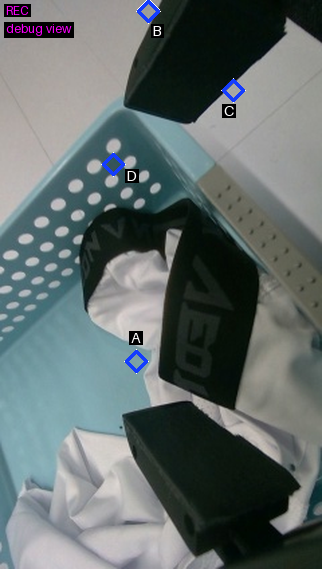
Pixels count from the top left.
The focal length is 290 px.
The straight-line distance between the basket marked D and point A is 13.0 cm.
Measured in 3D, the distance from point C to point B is 12.0 cm.
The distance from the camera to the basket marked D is 16.1 cm.
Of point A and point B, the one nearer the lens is point A.
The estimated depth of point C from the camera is 20.3 cm.
